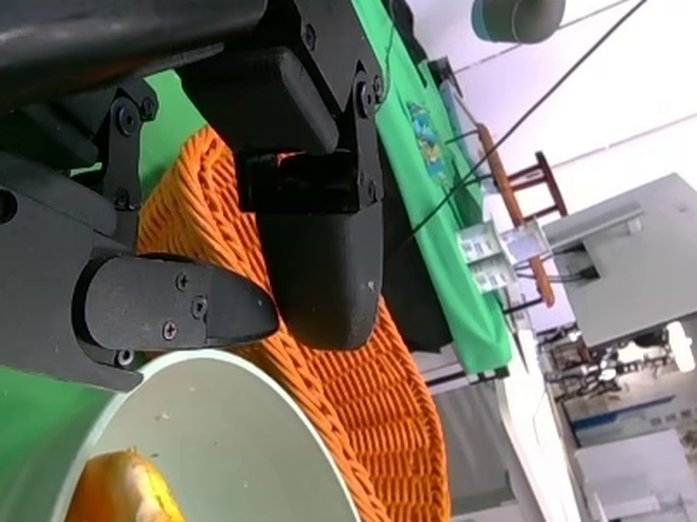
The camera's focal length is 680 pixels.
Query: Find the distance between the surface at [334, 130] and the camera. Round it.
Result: 14 cm
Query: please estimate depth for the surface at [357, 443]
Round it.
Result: 51 cm
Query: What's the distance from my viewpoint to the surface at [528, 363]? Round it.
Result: 162 cm
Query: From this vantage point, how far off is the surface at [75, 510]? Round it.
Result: 15 cm
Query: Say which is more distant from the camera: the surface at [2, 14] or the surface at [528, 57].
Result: the surface at [528, 57]
